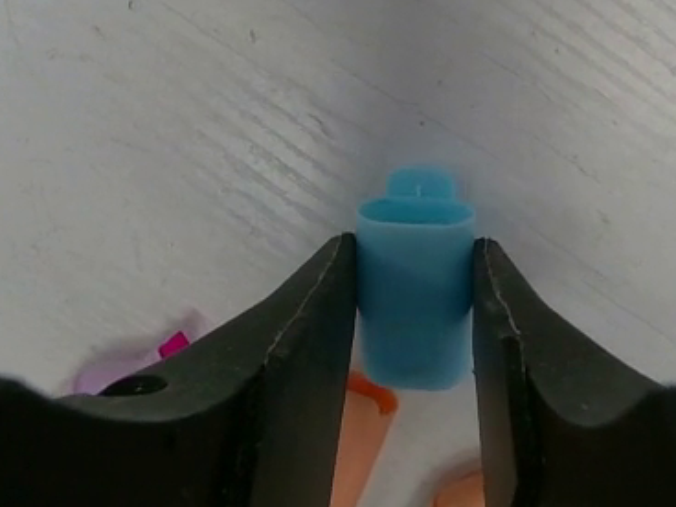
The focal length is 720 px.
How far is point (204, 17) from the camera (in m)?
0.14
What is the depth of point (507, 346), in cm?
8.9
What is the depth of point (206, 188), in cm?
15.6
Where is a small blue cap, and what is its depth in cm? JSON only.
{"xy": [416, 291], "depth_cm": 14.0}
